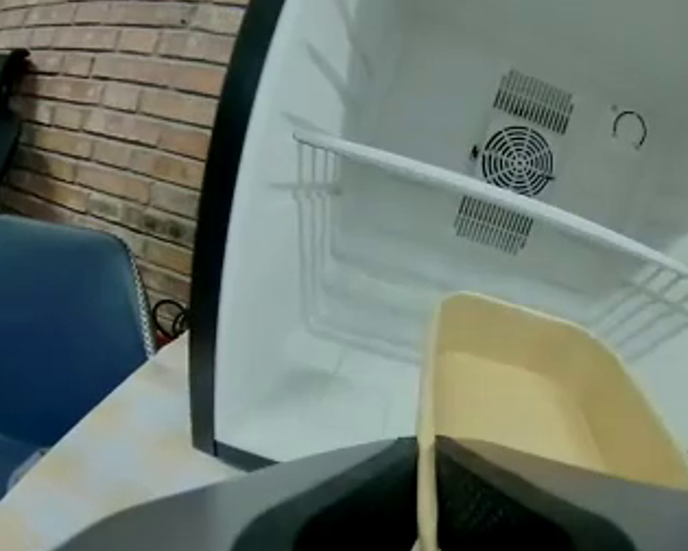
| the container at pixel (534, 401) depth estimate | 160 millimeters. |
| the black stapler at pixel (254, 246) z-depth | Black stapler not found. |
